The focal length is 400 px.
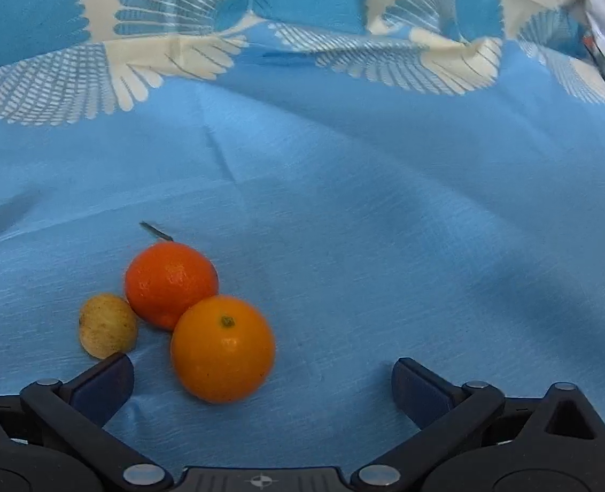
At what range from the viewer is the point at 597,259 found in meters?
0.21

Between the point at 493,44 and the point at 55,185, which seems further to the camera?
the point at 493,44

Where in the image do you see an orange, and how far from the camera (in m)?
(222,351), 0.119 m

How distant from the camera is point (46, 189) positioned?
0.20 meters

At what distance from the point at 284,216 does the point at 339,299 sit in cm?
5.4

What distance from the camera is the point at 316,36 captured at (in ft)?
1.10

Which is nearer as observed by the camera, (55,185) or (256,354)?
(256,354)

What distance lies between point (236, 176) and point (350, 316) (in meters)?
0.10

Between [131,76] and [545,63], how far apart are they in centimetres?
46.5

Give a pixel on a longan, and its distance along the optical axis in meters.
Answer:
(107, 327), 0.133 meters

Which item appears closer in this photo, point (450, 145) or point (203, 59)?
point (450, 145)

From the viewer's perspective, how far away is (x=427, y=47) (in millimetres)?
364

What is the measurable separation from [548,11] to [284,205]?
2.100ft

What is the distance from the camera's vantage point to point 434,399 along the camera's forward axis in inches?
3.86

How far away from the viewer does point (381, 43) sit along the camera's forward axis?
13.74 inches

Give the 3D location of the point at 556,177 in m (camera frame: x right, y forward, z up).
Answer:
(0.200, 0.267, 0.055)

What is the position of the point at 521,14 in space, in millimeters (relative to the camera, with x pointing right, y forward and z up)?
(358, 490, 368)

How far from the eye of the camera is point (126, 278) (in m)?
0.14

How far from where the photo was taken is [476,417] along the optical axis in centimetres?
7.4
